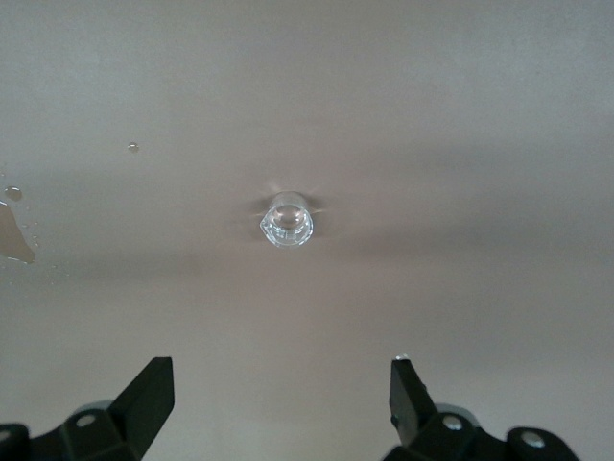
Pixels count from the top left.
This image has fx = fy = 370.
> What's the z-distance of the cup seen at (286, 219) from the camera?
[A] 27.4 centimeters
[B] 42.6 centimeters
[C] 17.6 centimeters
[B] 42.6 centimeters
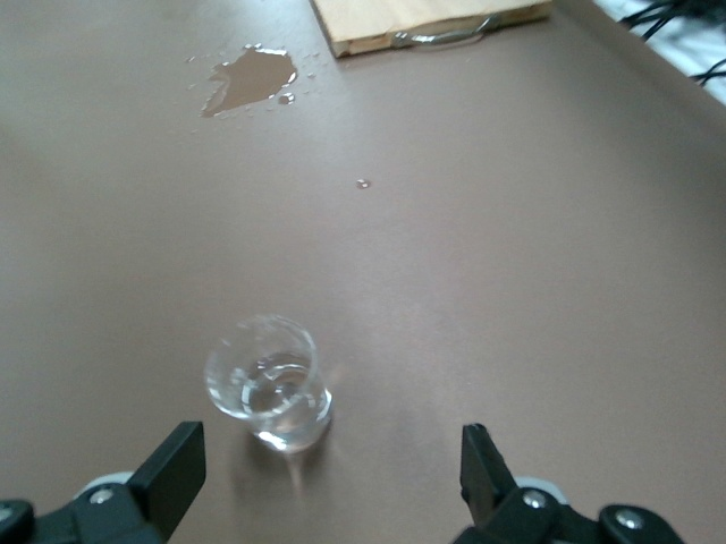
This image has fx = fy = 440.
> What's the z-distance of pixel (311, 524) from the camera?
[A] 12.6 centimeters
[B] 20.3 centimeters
[B] 20.3 centimeters
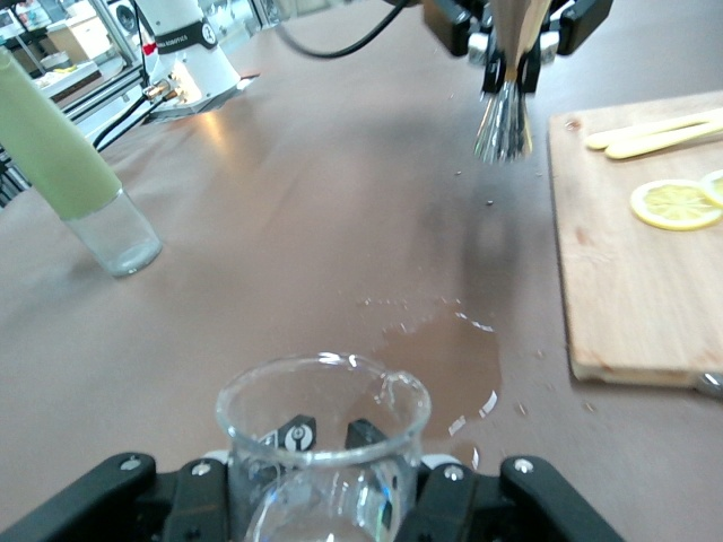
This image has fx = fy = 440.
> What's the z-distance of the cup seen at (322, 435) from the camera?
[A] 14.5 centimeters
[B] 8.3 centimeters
[A] 14.5 centimeters
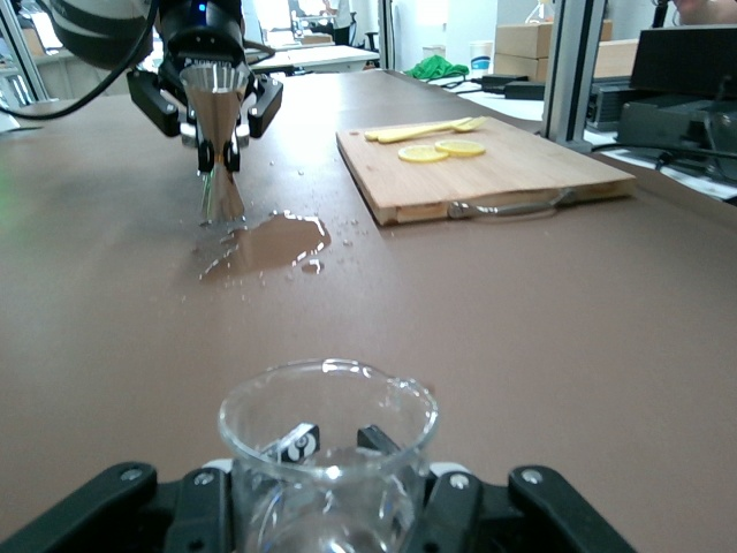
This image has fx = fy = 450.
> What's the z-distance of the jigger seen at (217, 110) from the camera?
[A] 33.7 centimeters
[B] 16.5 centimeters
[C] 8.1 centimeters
[A] 33.7 centimeters
